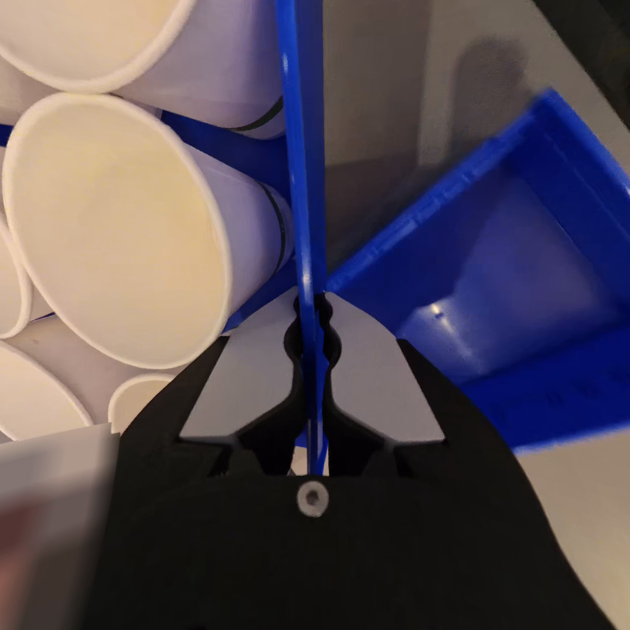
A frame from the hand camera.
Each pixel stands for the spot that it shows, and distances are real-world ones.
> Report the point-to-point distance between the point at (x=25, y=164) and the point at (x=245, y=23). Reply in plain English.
The distance separating the point at (x=25, y=164) and the point at (x=245, y=23) is roughly 8.3 centimeters.
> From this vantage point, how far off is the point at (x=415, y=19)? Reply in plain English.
From the viewpoint of this photo, the point at (x=415, y=19) is 24.3 centimeters away.
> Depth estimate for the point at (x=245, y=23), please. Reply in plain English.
Along the camera's viewing axis, the point at (x=245, y=23) is 7.4 centimeters out.
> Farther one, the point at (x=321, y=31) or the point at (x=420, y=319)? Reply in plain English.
In terms of distance to the camera, between the point at (x=321, y=31) and the point at (x=420, y=319) the larger belongs to the point at (x=420, y=319).
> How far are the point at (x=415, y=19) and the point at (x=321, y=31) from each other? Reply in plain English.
Measured point to point, the point at (x=415, y=19) and the point at (x=321, y=31) are 21.2 centimeters apart.
